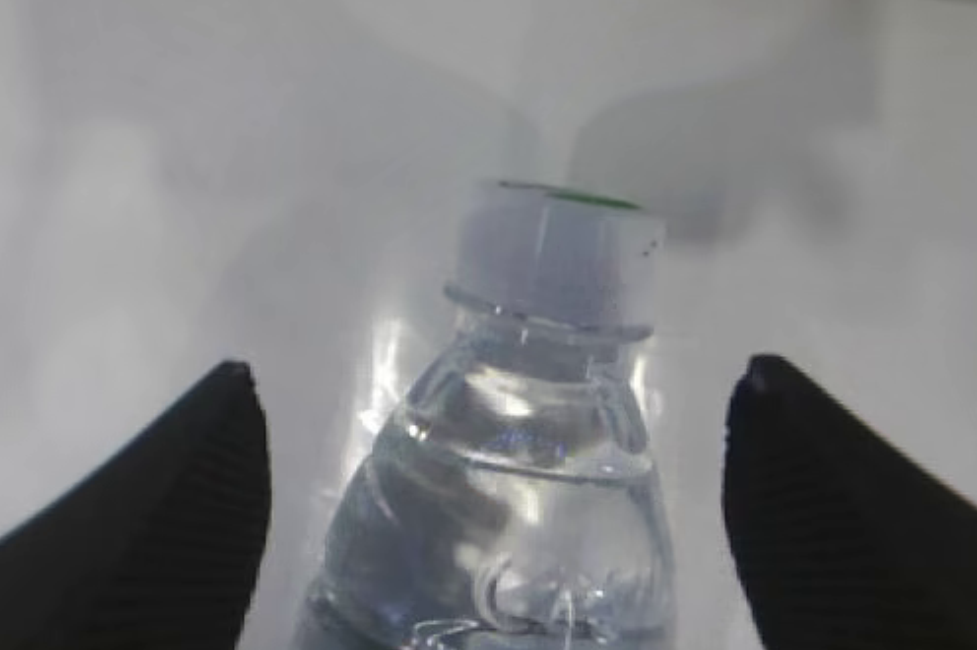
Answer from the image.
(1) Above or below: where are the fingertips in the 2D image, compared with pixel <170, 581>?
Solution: Above
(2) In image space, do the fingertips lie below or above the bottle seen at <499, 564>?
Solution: Above
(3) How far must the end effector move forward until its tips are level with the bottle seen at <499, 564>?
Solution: About 2.2 centimeters
